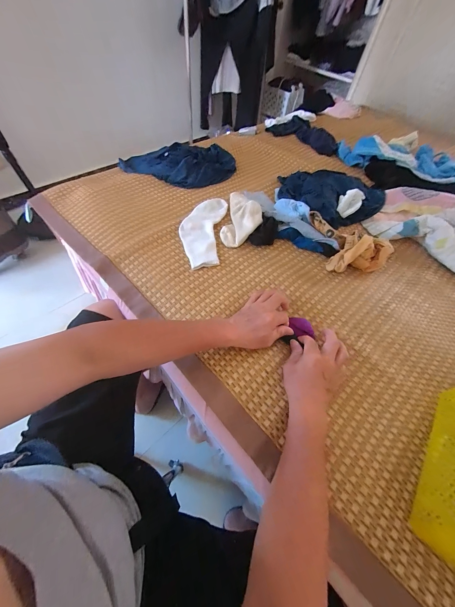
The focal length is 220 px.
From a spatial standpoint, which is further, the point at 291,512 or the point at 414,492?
the point at 414,492

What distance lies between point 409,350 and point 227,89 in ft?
7.289

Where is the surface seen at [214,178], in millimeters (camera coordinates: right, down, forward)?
(-46, -431, 771)

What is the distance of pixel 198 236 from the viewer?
2.008 ft

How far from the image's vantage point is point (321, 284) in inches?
21.91

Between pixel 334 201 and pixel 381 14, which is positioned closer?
pixel 334 201

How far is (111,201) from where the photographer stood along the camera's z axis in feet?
2.201

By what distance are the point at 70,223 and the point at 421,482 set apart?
94.8cm

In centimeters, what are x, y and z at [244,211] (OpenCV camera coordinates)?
(4.7, -26.2, 63.6)

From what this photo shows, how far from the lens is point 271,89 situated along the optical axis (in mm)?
1747

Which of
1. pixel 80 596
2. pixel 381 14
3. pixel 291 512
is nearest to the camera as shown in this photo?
pixel 80 596

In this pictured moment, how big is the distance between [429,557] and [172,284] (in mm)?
613

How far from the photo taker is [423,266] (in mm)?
616

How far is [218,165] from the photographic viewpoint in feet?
2.578

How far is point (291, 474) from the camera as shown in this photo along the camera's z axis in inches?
13.31

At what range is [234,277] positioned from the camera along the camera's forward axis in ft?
1.827

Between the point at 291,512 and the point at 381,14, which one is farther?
the point at 381,14

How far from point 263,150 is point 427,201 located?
0.593m

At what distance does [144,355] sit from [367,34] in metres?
2.616

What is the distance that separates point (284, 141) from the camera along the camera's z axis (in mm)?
964

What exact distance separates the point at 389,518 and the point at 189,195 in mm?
849

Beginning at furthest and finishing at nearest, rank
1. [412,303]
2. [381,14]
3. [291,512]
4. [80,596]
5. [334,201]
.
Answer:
[381,14] > [334,201] > [412,303] > [291,512] > [80,596]

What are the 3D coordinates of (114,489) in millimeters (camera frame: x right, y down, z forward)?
(-191, 315, 381)
